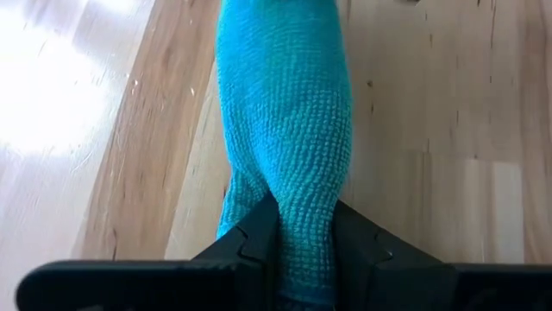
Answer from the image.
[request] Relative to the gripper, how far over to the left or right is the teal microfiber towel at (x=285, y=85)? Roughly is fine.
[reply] Left: 8 millimetres
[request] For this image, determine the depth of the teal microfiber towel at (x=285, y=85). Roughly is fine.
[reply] 89 millimetres
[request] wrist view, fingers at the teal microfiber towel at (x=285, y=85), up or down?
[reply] Up
